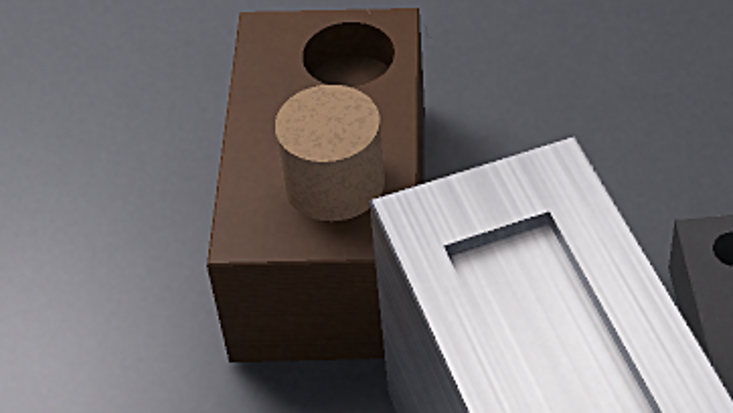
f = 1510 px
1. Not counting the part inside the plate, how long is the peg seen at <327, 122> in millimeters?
21 mm
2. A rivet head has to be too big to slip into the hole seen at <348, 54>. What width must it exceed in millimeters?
24 mm
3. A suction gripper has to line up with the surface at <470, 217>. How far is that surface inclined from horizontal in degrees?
0 deg
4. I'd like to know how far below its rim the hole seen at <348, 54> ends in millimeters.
12 mm
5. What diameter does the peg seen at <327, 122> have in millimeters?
24 mm
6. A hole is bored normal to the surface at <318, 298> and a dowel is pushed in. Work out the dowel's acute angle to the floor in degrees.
0 deg
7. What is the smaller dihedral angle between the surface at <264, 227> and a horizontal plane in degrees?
0 deg
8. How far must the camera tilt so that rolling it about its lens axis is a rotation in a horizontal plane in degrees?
40 deg
